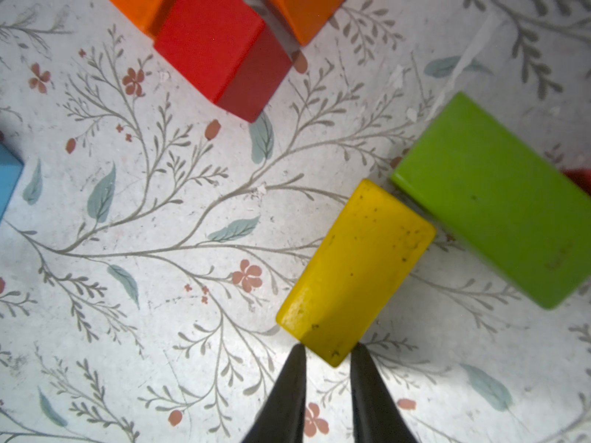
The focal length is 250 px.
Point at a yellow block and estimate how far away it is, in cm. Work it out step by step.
Position in the image: (377, 240)
Endpoints: (302, 343), (402, 203)
Size in pixels = √((402 - 302)² + (343 - 203)²) = 172 px
True size ≈ 5.5 cm
Depth = focal length × true size / size in pixels = 250 × 5.5 / 172 = 8.0 cm
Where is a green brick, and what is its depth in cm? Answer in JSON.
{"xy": [498, 196], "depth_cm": 7.2}
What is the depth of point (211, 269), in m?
0.124
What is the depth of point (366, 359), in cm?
8.3
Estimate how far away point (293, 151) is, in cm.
11.1
